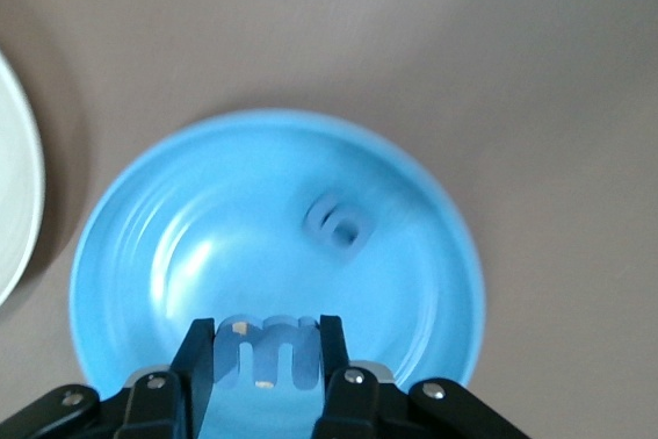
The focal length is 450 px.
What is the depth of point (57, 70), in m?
0.222
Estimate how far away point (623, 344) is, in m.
0.239
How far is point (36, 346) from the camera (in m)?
0.251
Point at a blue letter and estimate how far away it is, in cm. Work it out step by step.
Pixel: (266, 351)
Edges: (266, 387), (270, 317)
Size in the image = sqrt((270 - 266)^2 + (387 - 317)^2) = 70 px
True size: about 2.4 cm
Depth = focal length * true size / size in the image = 450 * 2.4 / 70 = 15.4 cm
